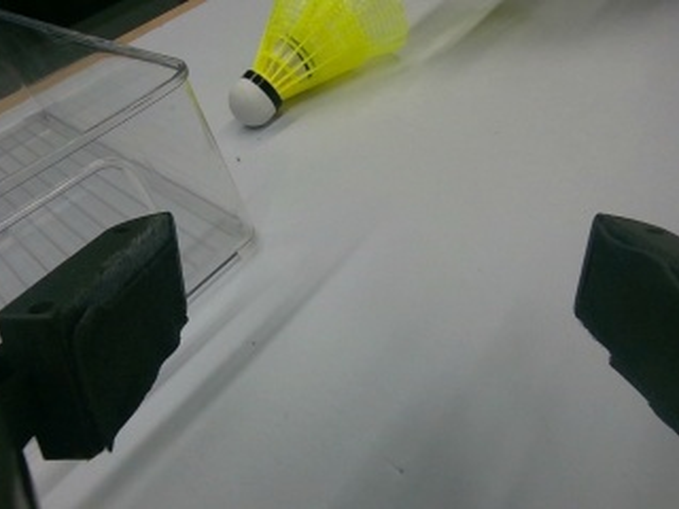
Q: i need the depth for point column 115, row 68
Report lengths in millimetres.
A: 186
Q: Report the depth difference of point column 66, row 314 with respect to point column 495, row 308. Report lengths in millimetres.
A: -92
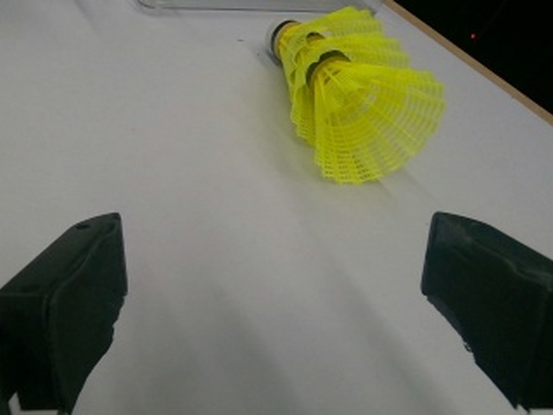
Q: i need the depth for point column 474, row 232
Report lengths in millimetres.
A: 85
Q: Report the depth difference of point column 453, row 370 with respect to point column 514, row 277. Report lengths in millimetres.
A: 82
